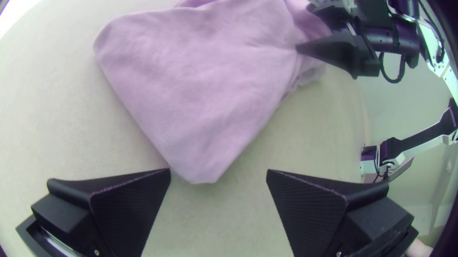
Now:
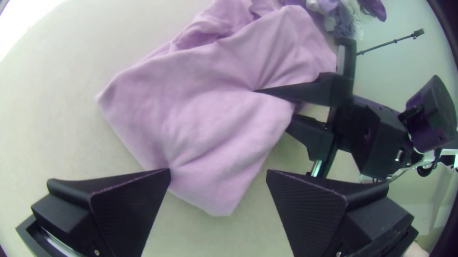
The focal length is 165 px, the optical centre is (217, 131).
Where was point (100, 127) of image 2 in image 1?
[90, 76]
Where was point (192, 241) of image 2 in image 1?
[180, 217]
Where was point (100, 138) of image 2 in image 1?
[87, 86]
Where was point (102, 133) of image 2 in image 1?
[90, 82]
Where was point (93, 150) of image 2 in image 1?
[78, 99]
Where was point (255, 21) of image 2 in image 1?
out of view
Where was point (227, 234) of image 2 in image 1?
[222, 212]
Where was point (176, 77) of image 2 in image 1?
[171, 27]
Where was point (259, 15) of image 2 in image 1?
out of view
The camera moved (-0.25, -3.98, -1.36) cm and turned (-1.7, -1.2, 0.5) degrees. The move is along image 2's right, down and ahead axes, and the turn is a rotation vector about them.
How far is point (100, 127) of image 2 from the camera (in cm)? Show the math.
Match in image 1: (90, 76)
Lens distortion: too large to triangulate
Estimated depth ~ 10.5 cm
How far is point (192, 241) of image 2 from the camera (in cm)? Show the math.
Match in image 1: (180, 217)
Lens distortion: too large to triangulate
Estimated depth ~ 12.8 cm
